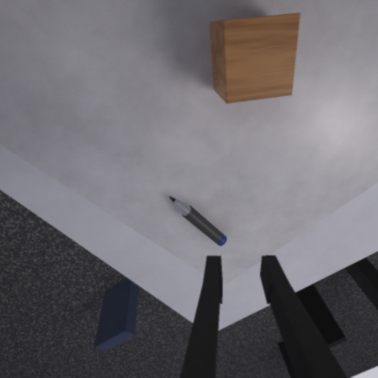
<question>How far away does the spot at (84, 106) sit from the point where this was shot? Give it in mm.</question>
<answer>~223 mm</answer>
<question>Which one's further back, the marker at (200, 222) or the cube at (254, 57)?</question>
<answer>the marker</answer>
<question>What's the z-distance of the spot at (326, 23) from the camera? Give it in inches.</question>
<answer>~8.0 in</answer>
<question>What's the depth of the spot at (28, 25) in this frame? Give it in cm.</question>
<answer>~19.0 cm</answer>
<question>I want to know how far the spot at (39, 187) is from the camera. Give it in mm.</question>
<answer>~262 mm</answer>
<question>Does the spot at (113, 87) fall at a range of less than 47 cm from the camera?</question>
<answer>yep</answer>
